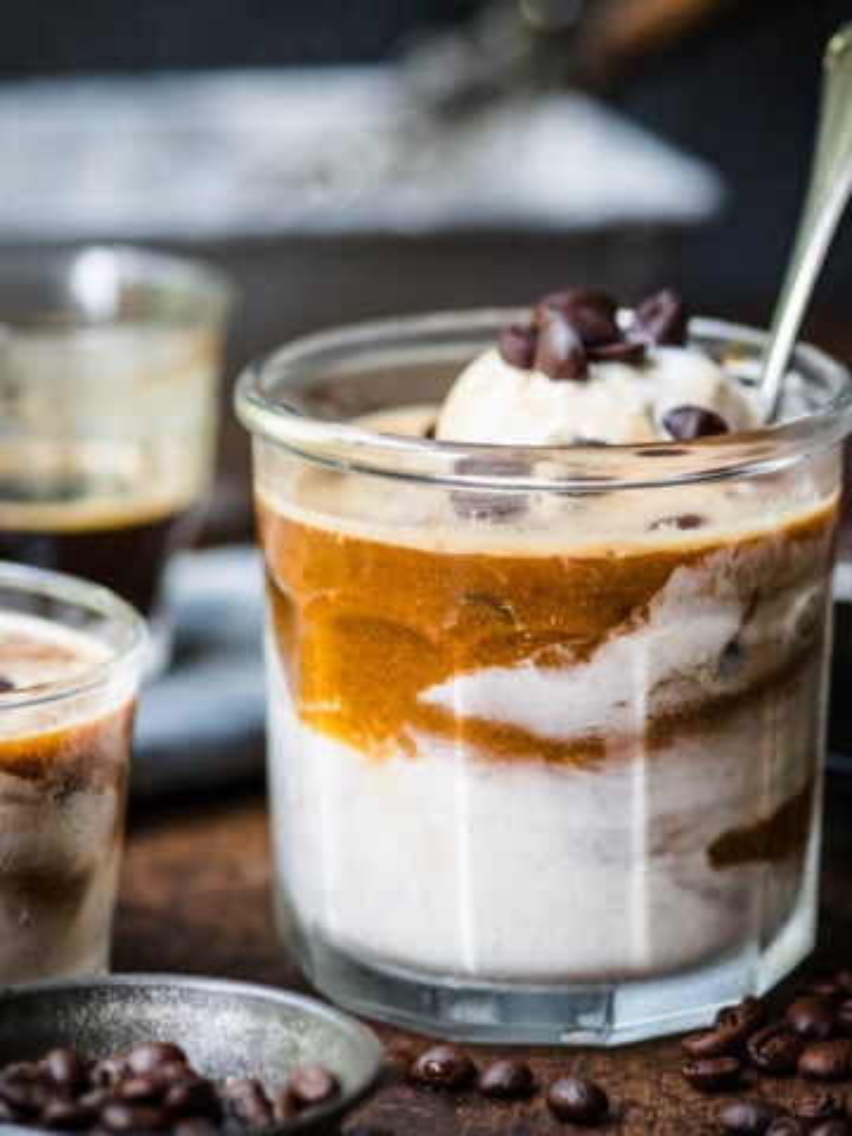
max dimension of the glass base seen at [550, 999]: 8 cm
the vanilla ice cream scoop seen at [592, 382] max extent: 5 cm
